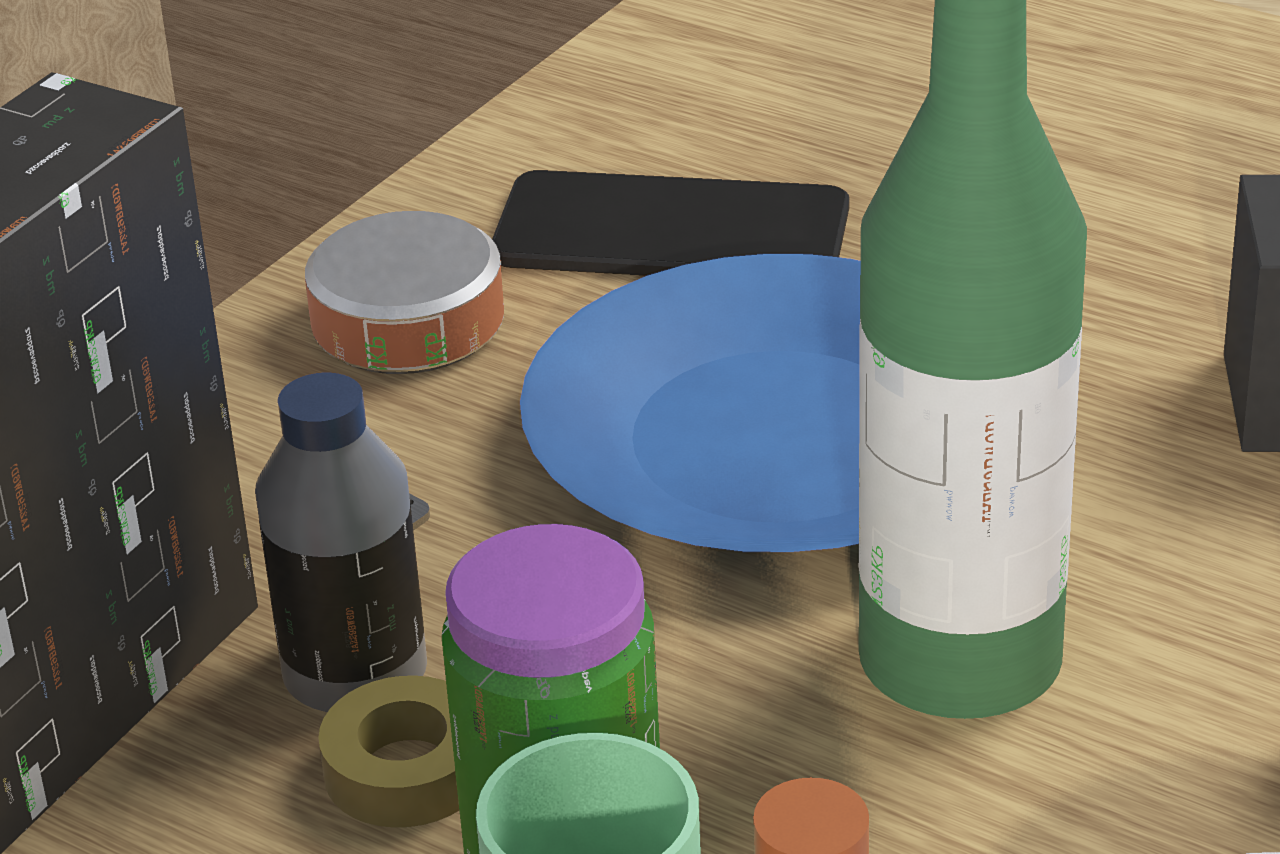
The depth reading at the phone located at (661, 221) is 1.3 metres.
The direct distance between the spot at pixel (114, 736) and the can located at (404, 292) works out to 0.3 metres.
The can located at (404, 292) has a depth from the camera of 1.2 metres.
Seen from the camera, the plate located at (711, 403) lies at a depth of 1.2 metres.
